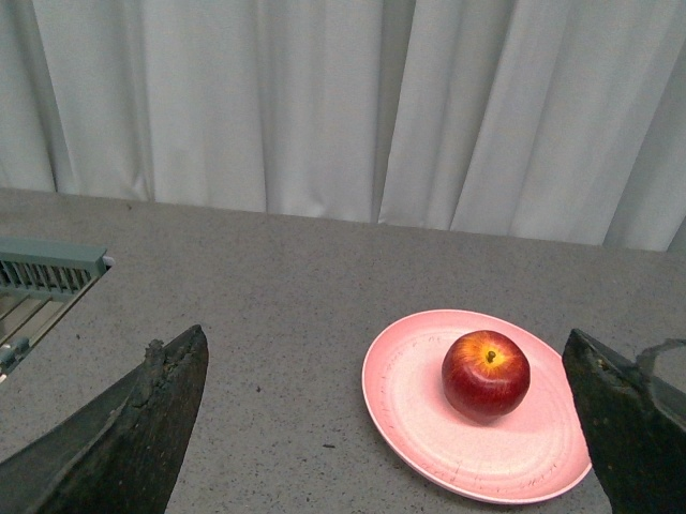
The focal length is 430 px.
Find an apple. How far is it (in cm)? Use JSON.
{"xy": [485, 373], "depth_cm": 38.3}
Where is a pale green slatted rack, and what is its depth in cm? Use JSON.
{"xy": [48, 273], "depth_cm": 63.2}
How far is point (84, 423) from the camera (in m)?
0.067
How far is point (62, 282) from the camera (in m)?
0.637
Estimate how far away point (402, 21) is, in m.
0.597
